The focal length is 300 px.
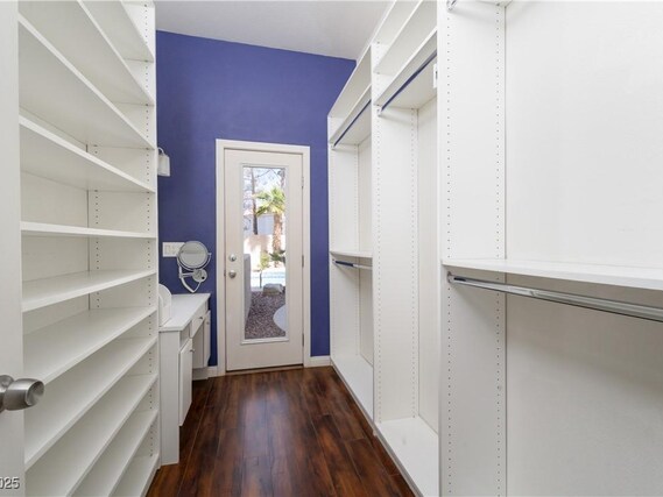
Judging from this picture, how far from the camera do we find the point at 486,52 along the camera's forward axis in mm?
1211

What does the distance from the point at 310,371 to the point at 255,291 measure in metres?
0.93

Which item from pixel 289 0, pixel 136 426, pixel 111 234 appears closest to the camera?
pixel 111 234

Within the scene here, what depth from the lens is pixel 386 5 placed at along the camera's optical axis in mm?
2312

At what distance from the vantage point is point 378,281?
1881 mm

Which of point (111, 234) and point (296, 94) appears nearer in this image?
point (111, 234)

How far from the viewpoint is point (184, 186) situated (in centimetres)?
266

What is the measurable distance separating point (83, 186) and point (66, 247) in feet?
0.96

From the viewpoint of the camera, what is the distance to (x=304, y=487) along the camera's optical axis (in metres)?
1.50

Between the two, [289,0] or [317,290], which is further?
[317,290]

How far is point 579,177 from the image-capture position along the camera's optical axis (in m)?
0.98

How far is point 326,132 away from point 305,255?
4.10 feet

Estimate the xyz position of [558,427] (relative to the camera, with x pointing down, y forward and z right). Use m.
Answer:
(0.64, 1.07, 0.81)

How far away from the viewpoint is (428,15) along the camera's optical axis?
148 cm

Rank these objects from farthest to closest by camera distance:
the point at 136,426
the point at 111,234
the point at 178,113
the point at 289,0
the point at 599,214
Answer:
the point at 178,113
the point at 289,0
the point at 136,426
the point at 111,234
the point at 599,214

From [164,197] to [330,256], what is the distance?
5.25 ft

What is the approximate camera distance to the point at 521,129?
117 centimetres

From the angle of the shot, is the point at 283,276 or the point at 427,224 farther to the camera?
the point at 283,276

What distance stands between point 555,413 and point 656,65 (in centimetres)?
111

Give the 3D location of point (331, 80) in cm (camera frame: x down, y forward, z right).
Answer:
(-168, 298, 0)

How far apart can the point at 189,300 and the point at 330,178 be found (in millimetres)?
1675

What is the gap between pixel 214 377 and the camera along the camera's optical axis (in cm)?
269

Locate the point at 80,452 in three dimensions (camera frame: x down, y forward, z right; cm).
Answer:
(72, 104, -88)
